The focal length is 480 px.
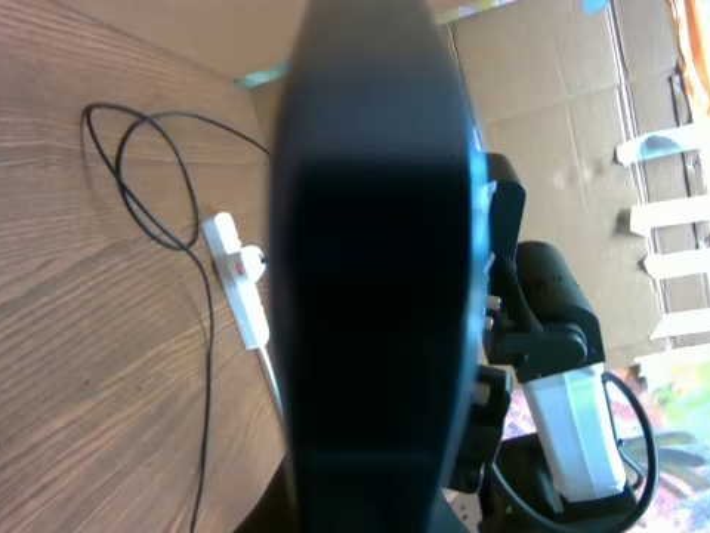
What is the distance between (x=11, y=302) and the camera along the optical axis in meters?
0.363

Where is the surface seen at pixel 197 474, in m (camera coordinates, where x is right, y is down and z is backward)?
(-0.172, 0.227, -0.526)

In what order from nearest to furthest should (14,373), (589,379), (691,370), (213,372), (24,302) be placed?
(589,379)
(14,373)
(24,302)
(213,372)
(691,370)

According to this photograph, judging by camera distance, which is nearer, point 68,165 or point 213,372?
point 68,165

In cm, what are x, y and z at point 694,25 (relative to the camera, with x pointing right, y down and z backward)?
(66.2, -46.9, -91.4)

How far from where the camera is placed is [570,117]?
97.6 centimetres

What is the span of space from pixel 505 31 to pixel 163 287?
0.828m

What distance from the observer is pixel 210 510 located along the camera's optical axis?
21.01 inches

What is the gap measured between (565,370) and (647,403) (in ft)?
3.277

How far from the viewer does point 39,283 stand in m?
0.392

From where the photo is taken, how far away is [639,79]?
944 mm

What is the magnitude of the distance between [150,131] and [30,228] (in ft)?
0.836

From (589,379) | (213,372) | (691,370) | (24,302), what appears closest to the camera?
(589,379)

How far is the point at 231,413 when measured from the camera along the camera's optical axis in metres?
0.626

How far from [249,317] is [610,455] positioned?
488 millimetres

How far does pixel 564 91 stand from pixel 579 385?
0.821m

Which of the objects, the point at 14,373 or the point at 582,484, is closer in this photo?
the point at 14,373

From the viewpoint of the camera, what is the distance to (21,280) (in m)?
0.376

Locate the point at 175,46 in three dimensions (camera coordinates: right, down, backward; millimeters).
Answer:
(-262, -321, -704)

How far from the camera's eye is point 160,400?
0.501m

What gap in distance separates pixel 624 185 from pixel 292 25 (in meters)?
0.734

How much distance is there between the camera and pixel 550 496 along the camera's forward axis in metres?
0.421

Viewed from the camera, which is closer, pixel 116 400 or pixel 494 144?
pixel 116 400
